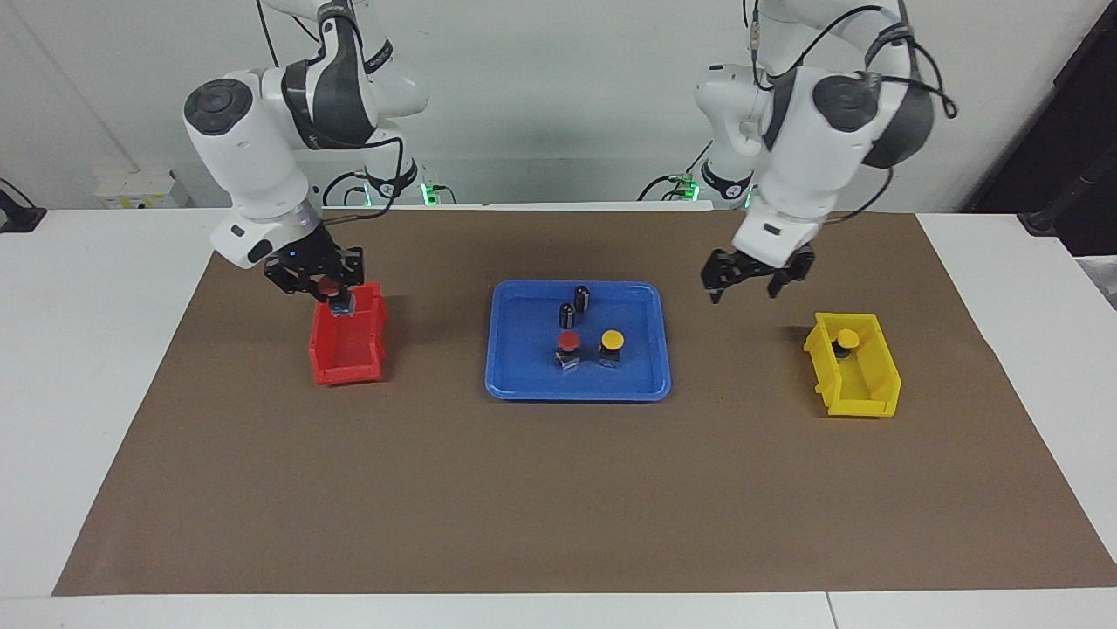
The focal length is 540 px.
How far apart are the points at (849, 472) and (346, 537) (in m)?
0.82
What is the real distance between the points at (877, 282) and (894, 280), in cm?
4.2
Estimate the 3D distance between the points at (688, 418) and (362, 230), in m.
0.81
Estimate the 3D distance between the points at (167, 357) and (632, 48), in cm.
140.0
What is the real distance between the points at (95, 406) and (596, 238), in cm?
99.1
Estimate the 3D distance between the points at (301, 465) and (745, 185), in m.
1.13
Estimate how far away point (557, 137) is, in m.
1.83
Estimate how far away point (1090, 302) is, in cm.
113.4
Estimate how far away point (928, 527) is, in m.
0.85
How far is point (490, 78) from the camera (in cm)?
163.3
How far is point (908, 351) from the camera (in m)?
1.04
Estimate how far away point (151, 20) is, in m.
1.46
